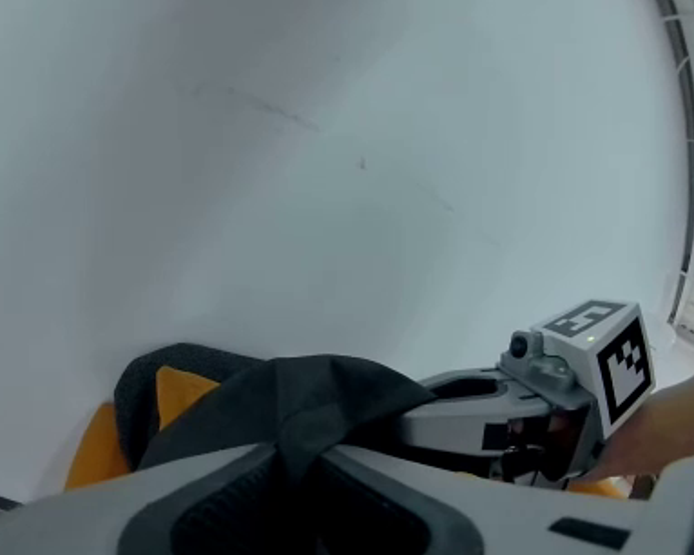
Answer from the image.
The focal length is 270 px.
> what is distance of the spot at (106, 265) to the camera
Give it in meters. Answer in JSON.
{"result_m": 0.219}
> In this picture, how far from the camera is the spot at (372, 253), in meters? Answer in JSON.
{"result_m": 0.365}
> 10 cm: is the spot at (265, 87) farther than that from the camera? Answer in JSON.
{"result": true}
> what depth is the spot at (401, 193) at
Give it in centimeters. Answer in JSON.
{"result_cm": 36.2}
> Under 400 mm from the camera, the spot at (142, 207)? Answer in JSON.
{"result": true}
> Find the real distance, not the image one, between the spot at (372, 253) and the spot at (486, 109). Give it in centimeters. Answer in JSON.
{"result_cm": 29.7}
